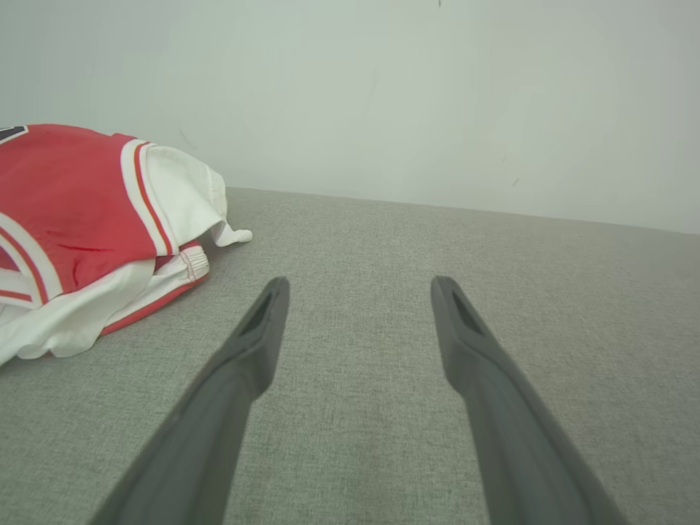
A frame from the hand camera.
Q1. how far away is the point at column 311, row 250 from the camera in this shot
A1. 33.5 centimeters

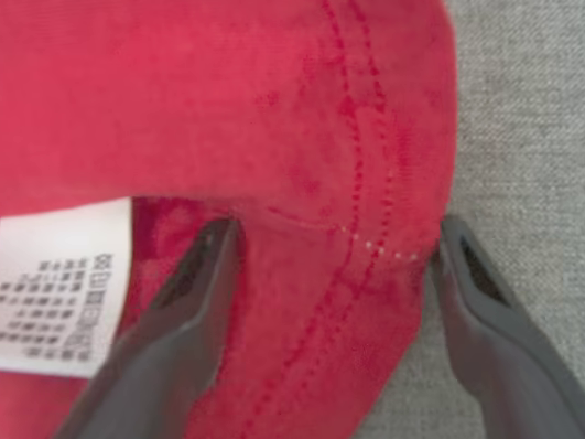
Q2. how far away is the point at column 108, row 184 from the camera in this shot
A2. 9.8 centimeters

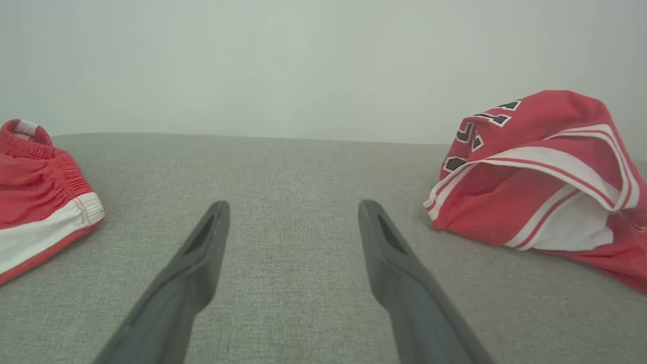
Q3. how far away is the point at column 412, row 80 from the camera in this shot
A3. 64.9 centimeters

